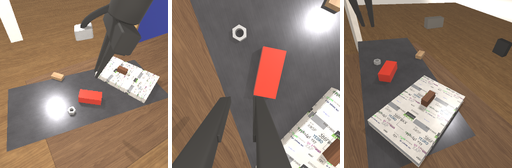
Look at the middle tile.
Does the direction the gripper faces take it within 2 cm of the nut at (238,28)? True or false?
False.
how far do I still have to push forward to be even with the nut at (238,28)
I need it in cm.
About 18.6 cm.
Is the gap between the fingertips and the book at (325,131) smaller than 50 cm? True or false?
True.
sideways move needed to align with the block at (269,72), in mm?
39 mm right.
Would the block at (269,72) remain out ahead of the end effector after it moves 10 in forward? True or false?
False.
